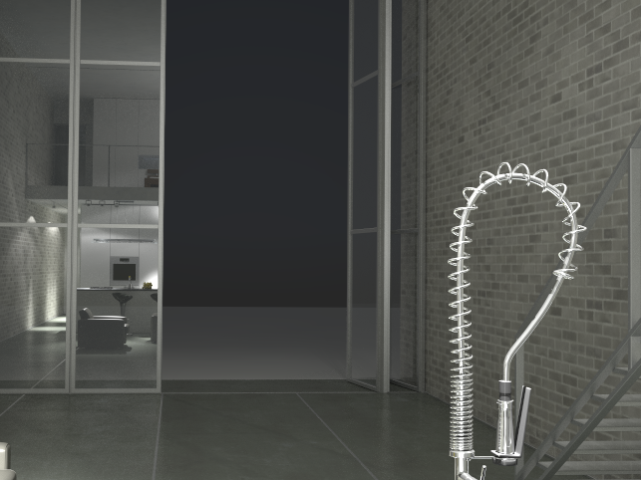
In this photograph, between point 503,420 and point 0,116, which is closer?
point 503,420

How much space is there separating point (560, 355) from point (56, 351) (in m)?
5.94

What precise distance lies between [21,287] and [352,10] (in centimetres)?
567

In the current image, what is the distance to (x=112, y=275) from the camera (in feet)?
34.3

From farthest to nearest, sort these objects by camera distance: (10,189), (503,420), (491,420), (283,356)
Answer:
1. (283,356)
2. (10,189)
3. (491,420)
4. (503,420)

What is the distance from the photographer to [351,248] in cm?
1188

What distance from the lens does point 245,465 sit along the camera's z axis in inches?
269

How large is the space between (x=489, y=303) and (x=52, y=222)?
516 centimetres

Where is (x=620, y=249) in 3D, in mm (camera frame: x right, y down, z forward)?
(2088, 67, 6349)

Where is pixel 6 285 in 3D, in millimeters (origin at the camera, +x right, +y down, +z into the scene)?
(-3727, 540, 10261)

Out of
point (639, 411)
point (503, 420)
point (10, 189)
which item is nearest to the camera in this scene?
point (503, 420)

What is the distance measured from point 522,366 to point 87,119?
261 inches

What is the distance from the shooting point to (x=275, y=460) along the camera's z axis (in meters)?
7.05

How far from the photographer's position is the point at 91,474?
6.42 metres

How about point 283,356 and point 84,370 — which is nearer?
point 84,370

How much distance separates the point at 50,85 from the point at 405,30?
4.58 metres

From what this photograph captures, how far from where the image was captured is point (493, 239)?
8.79m

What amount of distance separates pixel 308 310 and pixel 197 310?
384cm

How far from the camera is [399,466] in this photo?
22.8 ft

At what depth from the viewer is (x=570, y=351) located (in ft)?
23.3

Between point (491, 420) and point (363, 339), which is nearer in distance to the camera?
point (491, 420)

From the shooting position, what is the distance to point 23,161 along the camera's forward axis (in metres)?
10.3

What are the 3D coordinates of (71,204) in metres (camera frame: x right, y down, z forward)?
(-2.98, -0.42, 10.39)
